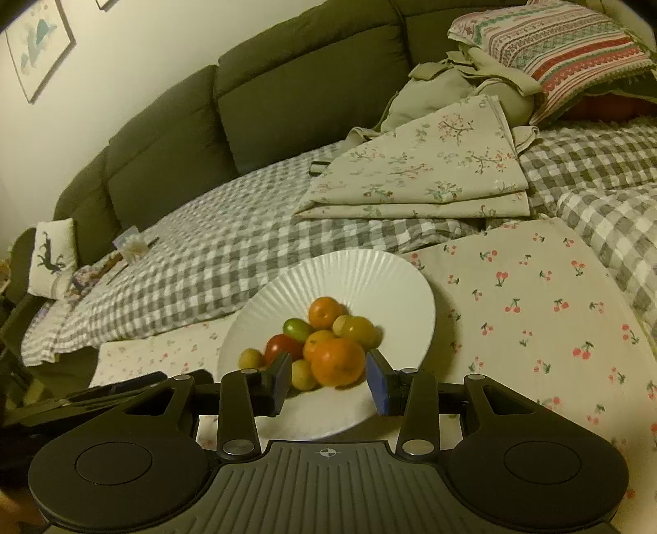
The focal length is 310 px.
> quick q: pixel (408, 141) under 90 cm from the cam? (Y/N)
Y
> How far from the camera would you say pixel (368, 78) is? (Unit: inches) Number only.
24.7
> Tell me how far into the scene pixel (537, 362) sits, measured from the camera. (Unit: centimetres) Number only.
18.5
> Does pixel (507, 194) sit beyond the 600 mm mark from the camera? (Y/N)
N
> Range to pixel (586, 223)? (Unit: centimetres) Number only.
21.3
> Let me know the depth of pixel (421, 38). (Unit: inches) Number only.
22.5
